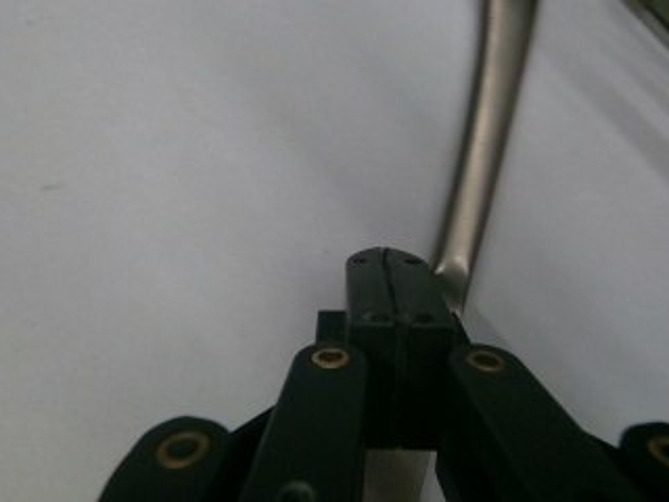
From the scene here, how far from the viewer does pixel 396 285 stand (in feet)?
0.275

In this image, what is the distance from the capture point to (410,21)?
12.8cm

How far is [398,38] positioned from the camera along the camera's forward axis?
0.415 feet

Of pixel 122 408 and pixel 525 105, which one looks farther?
pixel 525 105

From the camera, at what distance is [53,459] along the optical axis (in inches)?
4.05

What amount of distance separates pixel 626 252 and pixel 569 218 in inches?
0.67

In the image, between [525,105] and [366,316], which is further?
[525,105]

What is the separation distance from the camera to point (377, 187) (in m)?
0.118

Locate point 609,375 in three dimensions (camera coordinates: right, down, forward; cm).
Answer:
(6.9, 3.1, 11.3)

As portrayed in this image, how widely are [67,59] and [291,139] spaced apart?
0.065m

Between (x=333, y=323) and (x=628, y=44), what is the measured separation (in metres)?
0.122

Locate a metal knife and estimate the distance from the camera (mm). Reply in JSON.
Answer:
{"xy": [490, 147], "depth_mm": 122}

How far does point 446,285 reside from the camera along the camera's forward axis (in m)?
0.112

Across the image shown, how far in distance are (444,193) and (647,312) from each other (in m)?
0.061

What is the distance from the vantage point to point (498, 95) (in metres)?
0.124

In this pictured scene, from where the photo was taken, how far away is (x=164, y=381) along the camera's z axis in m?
0.107

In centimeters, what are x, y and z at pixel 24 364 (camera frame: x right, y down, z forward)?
(-7.3, 2.7, 10.7)
